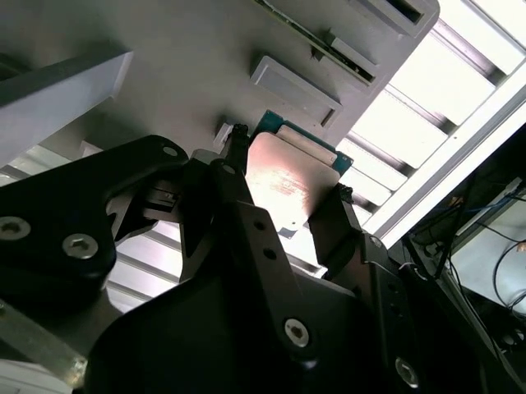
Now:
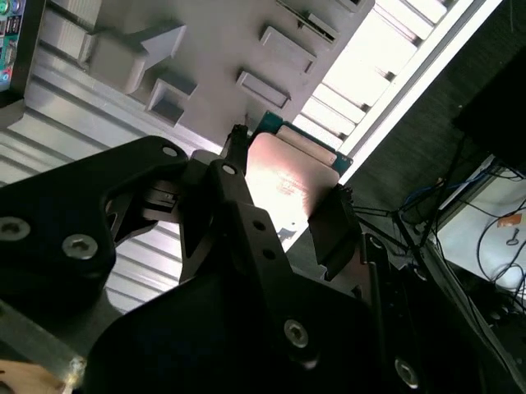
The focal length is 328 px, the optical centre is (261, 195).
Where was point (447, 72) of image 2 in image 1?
hidden
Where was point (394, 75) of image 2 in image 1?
[454, 126]
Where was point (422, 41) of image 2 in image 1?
[505, 77]
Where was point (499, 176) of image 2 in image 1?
[520, 199]
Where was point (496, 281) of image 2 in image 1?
[512, 307]
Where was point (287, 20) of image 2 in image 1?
[295, 46]
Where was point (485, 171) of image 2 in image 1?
[510, 195]
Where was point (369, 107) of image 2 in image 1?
[413, 170]
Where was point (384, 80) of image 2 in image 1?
[439, 133]
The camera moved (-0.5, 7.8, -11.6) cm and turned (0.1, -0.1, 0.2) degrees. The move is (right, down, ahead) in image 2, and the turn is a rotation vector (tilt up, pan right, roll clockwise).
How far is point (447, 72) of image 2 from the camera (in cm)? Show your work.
Same point in image 1: hidden, so can't triangulate
Depth ≈ 113.5 cm
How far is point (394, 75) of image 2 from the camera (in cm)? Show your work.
Same point in image 1: (454, 126)
Lens distortion: small
Corrected for the turn = (454, 126) rotated by (-0.1, 0.1, -0.2) degrees = (454, 126)
Disparity in x = 454 − 394 = 60 px
Pixels from centre = 454 − 261 = 193 px
Depth = (focal length × move right − pixels from centre × move ahead) / disparity = (328 × (-0.5) − 193 × (-11.6)) / 60 = (-164 − (-2238.8)) / 60 = 2074.8 / 60 = 34.6 cm
